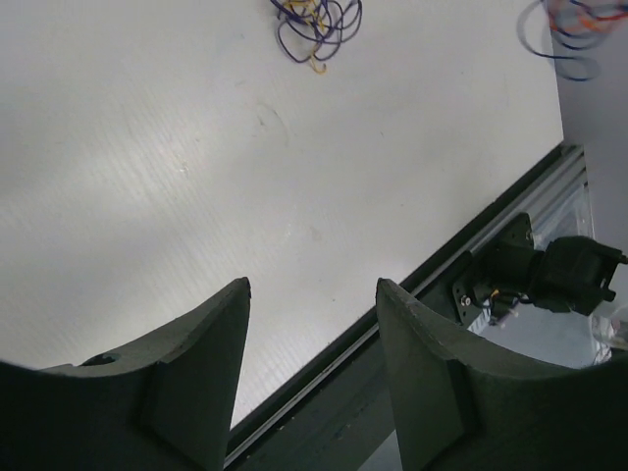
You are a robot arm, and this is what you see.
Check: the spot at (442,26) nearer than 320 mm to camera?
1. Yes 2. No
2. No
Which of the spot at (223,291) and the spot at (445,96) is at the greater distance from the camera?
1. the spot at (223,291) 2. the spot at (445,96)
2. the spot at (445,96)
Between the spot at (216,252) and the spot at (449,364), how far is it?
1. 1287 mm 2. 600 mm 3. 2761 mm 4. 280 mm
4. 280 mm
Looking at this photo, what's the depth of the spot at (449,364)?
1. 17 mm 2. 34 mm 3. 68 mm 4. 139 mm
3. 68 mm
